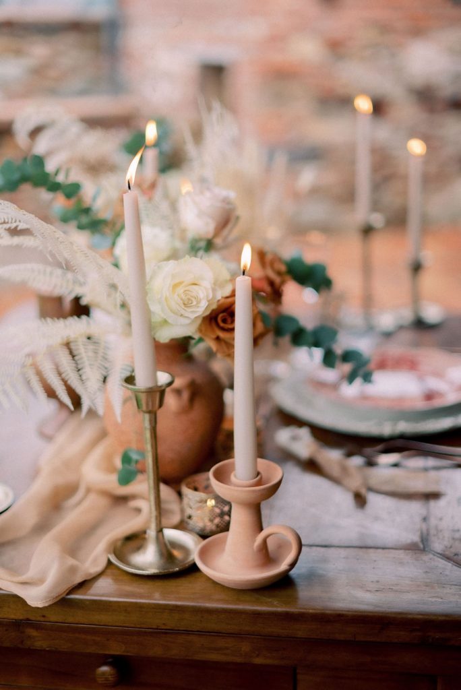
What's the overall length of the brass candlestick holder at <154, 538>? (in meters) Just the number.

0.23

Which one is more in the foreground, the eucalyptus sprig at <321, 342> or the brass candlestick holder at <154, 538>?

brass candlestick holder

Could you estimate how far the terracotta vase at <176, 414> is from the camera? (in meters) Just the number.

1.42

